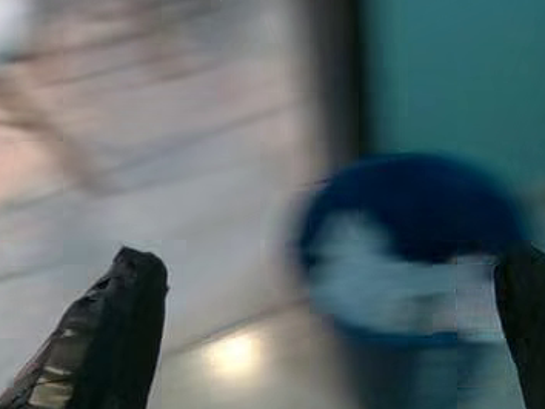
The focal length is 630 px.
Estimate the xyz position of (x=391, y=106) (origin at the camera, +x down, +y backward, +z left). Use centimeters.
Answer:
(-13.6, -87.4, -16.5)

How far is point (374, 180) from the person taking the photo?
87.0 cm

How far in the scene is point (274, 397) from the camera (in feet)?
3.068

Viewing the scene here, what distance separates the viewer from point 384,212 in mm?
892

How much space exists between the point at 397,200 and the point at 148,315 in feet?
2.651

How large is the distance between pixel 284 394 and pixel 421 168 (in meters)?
0.393

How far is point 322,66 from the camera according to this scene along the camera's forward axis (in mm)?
816

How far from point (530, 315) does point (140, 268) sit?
0.191 feet

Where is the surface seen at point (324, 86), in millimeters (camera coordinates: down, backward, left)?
(-155, -832, -67)

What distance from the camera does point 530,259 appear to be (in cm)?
9.7

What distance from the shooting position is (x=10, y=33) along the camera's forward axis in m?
1.055

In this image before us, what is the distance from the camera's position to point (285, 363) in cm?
97.3

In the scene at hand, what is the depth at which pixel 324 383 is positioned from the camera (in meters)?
0.936

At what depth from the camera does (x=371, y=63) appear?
81.7cm

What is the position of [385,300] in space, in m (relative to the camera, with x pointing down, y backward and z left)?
(0.132, -0.857, -0.154)
